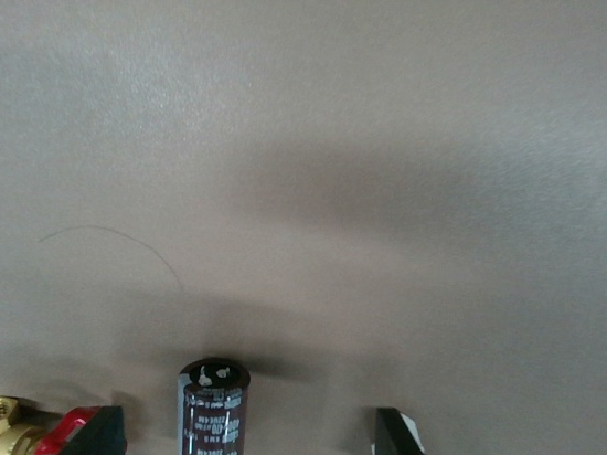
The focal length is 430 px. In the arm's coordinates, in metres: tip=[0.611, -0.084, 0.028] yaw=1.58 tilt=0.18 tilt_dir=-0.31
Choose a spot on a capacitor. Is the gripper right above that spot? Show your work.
Capacitor: pixel (212, 385)
Spot straight below the gripper: (257, 387)
Offset right in the picture ≈ -0.016 m
Offset up in the picture ≈ 0.013 m
Picture right, in the arm's axes = (cos(yaw), sin(yaw)) = (cos(1.58), sin(1.58)) = (-0.009, 1.000)
Picture up, in the arm's axes = (-sin(yaw), cos(yaw)) = (-1.000, -0.009)
Move = offset right × picture right + offset up × picture up = -0.016 × (-0.009, 1.000) + 0.013 × (-1.000, -0.009) = (-0.013, -0.016) m
Target = tip + move = (0.611, -0.084) + (-0.013, -0.016) = (0.598, -0.100) m
Distance to move = √((-0.013)² + (-0.016)²) = 0.021 m
Lined up (within 0.02 m)? 0.021 ≥ 0.02, so no
